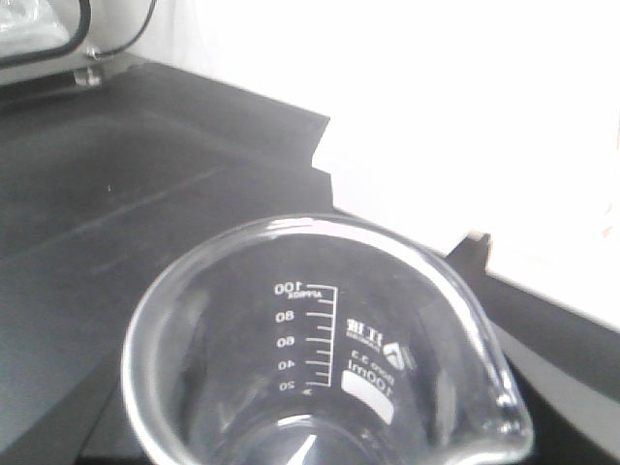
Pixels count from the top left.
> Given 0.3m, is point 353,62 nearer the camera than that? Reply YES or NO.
NO
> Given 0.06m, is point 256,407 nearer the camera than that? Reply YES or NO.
NO
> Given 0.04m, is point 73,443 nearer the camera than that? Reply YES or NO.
NO
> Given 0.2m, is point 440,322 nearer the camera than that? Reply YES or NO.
YES
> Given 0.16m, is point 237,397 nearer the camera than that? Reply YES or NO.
YES
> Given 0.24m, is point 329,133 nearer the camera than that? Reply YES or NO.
NO
